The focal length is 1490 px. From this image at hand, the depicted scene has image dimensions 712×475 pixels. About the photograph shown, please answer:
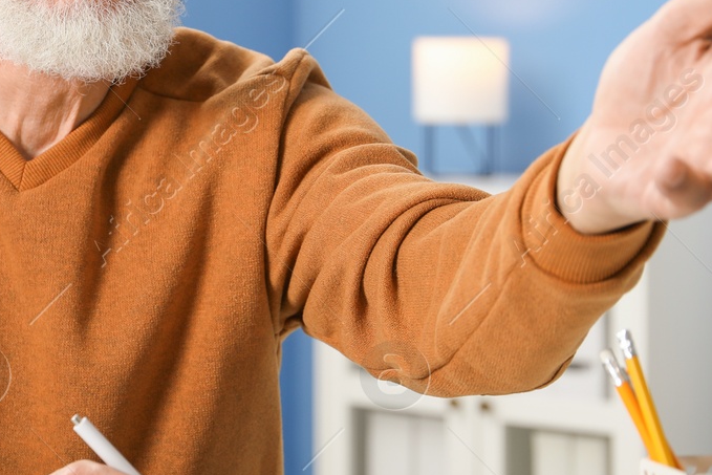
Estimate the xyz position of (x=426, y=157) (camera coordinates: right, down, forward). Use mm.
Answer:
(170, -197, 3702)

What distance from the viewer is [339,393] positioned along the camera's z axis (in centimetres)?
330

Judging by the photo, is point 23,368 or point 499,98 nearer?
point 23,368

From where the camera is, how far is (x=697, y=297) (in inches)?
122

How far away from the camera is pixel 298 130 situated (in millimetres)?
1436

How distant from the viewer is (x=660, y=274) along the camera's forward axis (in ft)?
9.73

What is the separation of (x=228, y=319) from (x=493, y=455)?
178 centimetres

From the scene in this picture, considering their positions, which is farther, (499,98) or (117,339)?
(499,98)

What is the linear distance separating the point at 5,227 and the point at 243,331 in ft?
0.81

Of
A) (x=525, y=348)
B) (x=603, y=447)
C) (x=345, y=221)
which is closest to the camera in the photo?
(x=525, y=348)

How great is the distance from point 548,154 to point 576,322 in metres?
0.12

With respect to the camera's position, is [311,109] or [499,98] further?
[499,98]

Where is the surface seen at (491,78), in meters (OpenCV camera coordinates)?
(0.30, -0.36, 3.42)

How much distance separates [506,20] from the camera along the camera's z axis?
3652 millimetres

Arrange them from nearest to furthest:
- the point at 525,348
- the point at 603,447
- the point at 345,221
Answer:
1. the point at 525,348
2. the point at 345,221
3. the point at 603,447

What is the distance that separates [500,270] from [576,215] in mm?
92

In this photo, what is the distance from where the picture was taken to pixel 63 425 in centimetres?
133

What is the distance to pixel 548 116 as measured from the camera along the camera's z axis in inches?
142

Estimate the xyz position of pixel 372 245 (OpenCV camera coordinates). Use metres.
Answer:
(0.01, 0.01, 1.26)

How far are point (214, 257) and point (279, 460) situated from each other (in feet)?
0.76

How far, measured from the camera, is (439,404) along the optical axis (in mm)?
3178

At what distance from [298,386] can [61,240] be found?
2631 mm

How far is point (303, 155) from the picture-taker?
142 centimetres
